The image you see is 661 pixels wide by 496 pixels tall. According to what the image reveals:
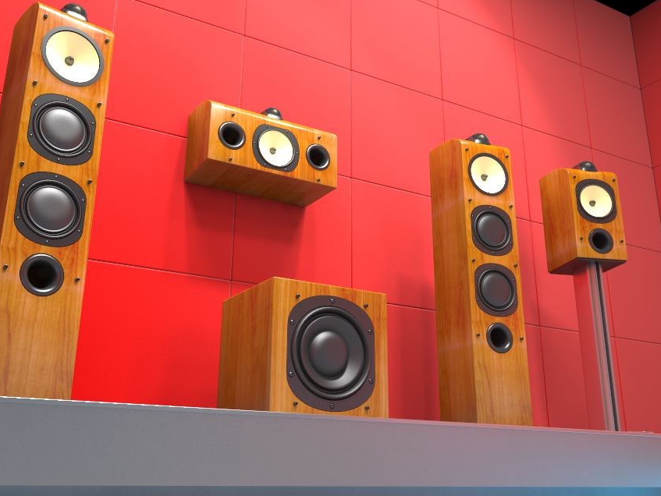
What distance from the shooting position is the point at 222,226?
2449 mm

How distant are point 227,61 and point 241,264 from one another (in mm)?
806

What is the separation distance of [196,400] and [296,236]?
28.2 inches

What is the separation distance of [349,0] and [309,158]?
1016mm

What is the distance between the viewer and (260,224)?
2.53 m

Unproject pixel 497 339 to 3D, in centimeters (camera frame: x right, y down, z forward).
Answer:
(56, 31, 234)

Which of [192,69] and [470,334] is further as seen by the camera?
[192,69]

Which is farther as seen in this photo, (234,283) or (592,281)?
(592,281)

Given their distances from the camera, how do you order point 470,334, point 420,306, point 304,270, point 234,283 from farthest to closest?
point 420,306 > point 304,270 > point 234,283 > point 470,334

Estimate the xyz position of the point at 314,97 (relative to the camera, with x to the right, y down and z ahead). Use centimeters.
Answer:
(-6, -61, 282)

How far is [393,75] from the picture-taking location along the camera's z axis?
3.08m

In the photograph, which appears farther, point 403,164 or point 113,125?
point 403,164

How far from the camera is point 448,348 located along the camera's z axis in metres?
2.38

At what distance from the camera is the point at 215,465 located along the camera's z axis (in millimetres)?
1421

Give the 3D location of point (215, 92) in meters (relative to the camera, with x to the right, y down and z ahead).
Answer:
(-0.43, -0.59, 2.57)

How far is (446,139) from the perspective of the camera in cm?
315

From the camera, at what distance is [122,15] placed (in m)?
2.45

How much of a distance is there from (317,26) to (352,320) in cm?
154

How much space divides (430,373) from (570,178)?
3.06 ft

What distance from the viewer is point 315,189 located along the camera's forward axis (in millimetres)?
2485

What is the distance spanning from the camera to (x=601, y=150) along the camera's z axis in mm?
3730

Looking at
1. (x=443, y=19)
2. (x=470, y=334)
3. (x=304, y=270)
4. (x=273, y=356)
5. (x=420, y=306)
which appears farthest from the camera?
(x=443, y=19)

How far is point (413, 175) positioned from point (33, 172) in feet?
5.72
